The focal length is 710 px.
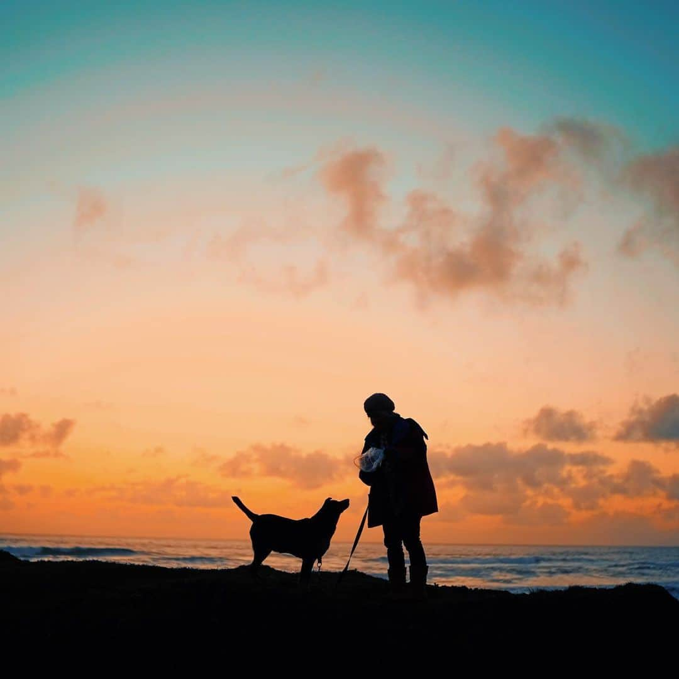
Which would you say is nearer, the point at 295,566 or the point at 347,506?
the point at 347,506

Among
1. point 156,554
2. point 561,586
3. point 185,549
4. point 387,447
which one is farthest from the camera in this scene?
point 185,549

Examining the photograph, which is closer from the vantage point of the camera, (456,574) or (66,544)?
(456,574)

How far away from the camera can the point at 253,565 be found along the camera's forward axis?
978cm

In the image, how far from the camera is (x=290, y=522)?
9.80 metres

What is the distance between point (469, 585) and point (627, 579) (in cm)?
1399

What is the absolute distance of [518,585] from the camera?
34.3 metres

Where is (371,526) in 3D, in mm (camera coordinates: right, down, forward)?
(431, 2539, 9703)

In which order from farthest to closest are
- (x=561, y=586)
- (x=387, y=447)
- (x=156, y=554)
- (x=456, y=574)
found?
1. (x=156, y=554)
2. (x=456, y=574)
3. (x=561, y=586)
4. (x=387, y=447)

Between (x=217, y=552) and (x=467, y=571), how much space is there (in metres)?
28.8

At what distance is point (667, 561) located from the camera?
2370 inches

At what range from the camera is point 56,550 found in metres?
56.7

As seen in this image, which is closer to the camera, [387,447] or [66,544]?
[387,447]

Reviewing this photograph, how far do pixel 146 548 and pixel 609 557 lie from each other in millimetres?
47986

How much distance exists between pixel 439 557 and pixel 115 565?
64.3 metres

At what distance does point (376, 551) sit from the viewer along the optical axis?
76.7 m

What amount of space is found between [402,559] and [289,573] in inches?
185

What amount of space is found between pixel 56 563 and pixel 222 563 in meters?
39.9

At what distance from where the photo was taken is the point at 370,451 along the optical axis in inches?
382

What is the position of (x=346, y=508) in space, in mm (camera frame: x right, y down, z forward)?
(92, 2345, 9930)

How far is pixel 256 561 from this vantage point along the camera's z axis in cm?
982

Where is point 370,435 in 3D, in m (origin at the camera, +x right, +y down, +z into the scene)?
(0.43, 1.34, 9.97)

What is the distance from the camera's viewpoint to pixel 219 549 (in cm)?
7325
